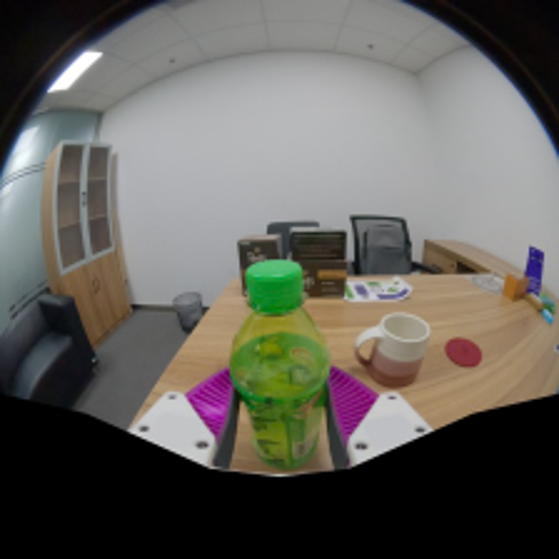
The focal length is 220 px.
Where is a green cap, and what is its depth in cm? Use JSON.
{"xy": [275, 285], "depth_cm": 9.0}
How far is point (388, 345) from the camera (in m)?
0.240
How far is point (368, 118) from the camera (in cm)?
130.0
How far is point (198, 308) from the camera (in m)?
1.705
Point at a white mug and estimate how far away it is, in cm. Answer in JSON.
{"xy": [395, 345], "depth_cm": 23.2}
